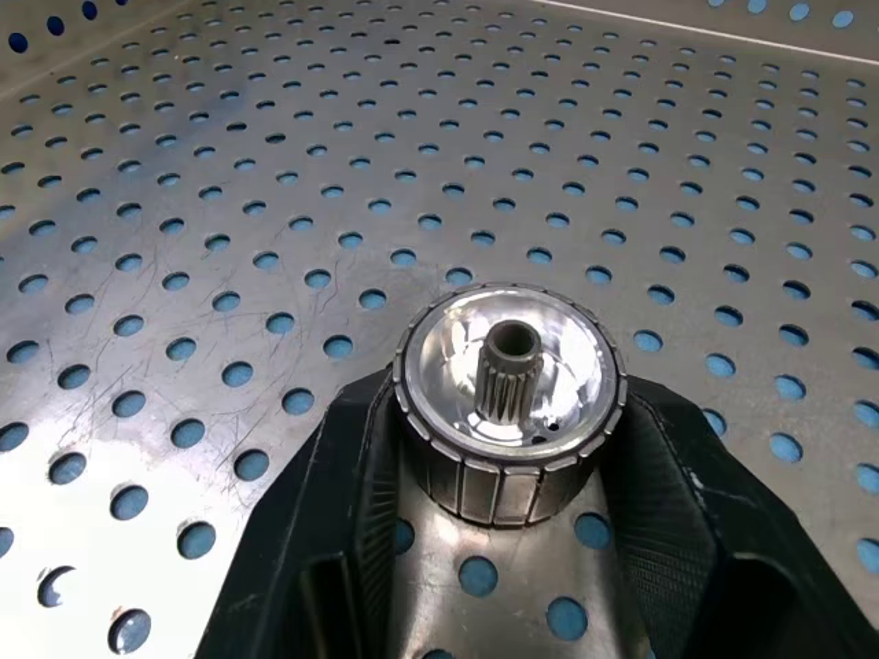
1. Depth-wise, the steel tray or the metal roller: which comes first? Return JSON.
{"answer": "metal roller"}
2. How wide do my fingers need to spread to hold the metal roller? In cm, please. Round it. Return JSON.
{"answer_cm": 4}
